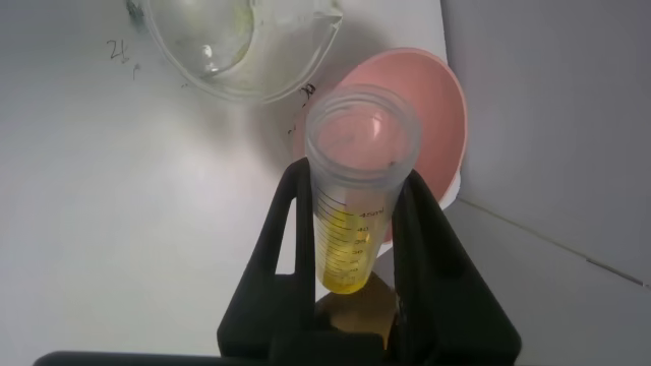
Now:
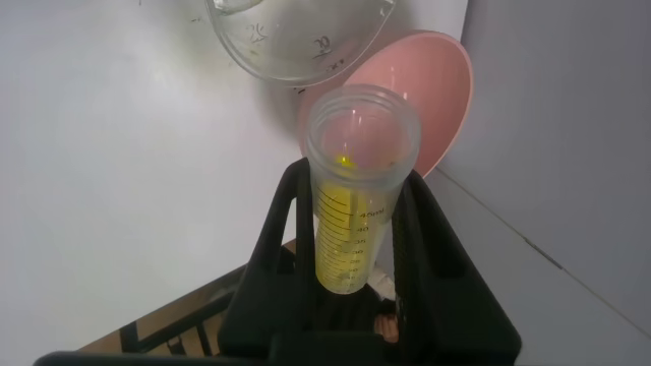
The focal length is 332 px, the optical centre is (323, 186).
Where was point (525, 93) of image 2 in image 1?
[526, 96]
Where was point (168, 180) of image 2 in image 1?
[178, 243]
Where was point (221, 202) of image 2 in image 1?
[236, 263]
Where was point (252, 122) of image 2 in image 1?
[254, 174]
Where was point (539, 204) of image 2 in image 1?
[585, 211]
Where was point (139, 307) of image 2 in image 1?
out of view
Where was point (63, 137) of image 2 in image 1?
[75, 210]
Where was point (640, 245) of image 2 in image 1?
out of view
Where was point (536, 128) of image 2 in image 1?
[550, 128]
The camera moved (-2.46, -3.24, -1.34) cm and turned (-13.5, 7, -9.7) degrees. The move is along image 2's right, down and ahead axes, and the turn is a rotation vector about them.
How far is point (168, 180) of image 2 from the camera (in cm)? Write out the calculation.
Match in image 1: (178, 243)
Lens distortion: small
Without the rotation = (178, 243) rotated by (13.5, -7, 9.7) degrees = (126, 135)
Parallax in y = 135 - 180 = -45 px
Pixels from centre = 135 - 186 = -51 px
Depth = (focal length * move down - pixels from centre * move ahead) / parallax = (332 * (-3.24) - (-51) * (-1.34)) / (-45) = (-1075.68 - 68.34) / (-45) = -1144.02 / (-45) = 25.4 cm
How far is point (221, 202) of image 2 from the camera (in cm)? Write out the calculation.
Match in image 1: (236, 263)
Lens distortion: small
Without the rotation = (236, 263) rotated by (13.5, -7, 9.7) degrees = (188, 166)
Parallax in y = 166 - 202 = -36 px
Pixels from centre = 166 - 186 = -20 px
Depth = (focal length * move down - pixels from centre * move ahead) / parallax = (332 * (-3.24) - (-20) * (-1.34)) / (-36) = (-1075.68 - 26.8) / (-36) = -1102.48 / (-36) = 30.6 cm
